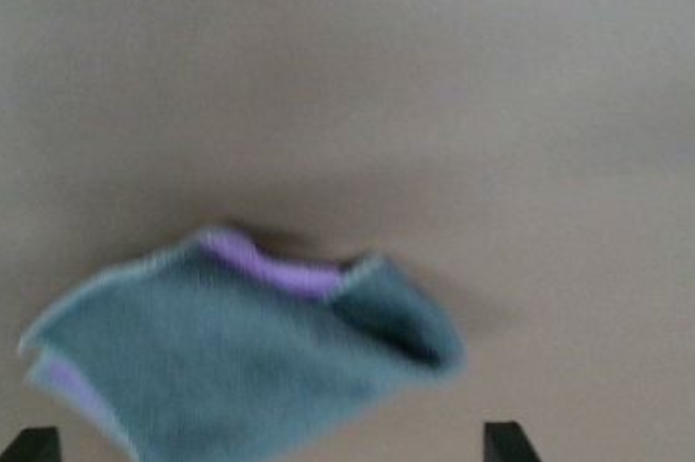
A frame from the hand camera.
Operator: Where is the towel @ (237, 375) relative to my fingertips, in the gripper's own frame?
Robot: Move the gripper 28 millimeters left, 54 millimeters down and 167 millimeters forward.
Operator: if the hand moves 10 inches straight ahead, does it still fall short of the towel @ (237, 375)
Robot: No
